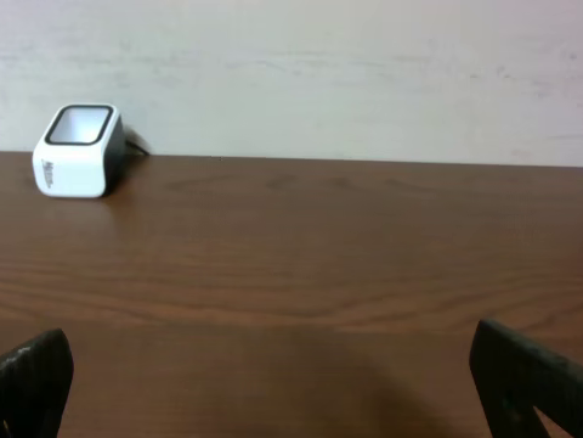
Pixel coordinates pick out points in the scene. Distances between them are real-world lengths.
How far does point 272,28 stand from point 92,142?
0.273 m

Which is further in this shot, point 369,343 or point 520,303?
point 520,303

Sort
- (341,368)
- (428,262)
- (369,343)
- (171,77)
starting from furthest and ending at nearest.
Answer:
(171,77) → (428,262) → (369,343) → (341,368)

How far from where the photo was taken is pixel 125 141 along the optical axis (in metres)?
0.587

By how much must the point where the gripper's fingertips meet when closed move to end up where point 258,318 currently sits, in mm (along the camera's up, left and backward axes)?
(-48, 21, -232)

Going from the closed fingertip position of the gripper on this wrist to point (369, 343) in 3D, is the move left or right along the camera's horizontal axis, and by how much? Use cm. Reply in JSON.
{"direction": "right", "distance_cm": 6.8}

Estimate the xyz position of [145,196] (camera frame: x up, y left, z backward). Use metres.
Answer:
(0.029, 0.186, -0.488)

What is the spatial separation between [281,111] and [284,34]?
4.02 inches

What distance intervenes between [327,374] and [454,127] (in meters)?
0.447

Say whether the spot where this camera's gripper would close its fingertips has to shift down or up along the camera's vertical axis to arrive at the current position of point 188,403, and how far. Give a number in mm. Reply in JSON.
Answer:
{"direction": "down", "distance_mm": 88}

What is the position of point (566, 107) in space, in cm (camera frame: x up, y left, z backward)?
(15.8, -39.0, -58.5)

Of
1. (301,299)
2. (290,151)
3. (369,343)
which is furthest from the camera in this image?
(290,151)

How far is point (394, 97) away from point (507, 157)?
0.672ft

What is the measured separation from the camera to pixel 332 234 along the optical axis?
0.441 m

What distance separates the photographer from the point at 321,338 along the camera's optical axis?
313mm

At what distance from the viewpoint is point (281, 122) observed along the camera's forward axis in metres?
0.580

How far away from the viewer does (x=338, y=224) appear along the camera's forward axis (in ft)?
1.498

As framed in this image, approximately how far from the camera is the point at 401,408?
10.52 inches

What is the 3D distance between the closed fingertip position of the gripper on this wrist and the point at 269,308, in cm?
24.7

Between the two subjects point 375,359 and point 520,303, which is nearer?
point 375,359

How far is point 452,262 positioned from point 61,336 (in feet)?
1.273

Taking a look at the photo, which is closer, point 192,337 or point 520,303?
point 192,337

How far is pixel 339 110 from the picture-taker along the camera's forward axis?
22.63 inches

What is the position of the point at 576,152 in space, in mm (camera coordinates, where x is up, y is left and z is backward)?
(100, -427, -620)

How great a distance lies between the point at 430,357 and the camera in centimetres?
30.6

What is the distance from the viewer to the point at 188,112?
0.568 metres

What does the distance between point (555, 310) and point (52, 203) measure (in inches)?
21.34
